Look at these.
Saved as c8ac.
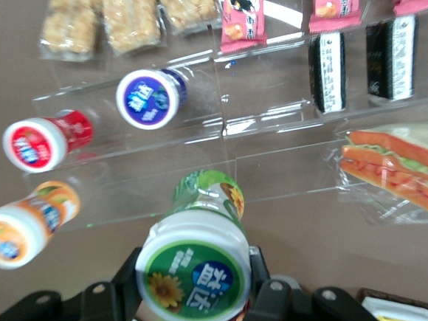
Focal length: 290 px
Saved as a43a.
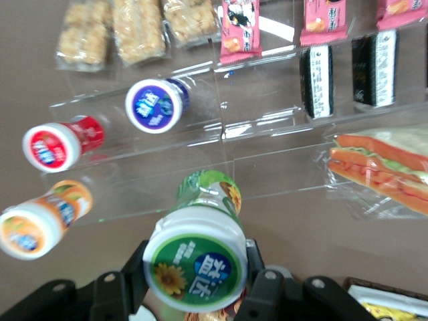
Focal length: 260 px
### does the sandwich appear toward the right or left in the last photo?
right

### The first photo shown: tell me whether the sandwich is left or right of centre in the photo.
right

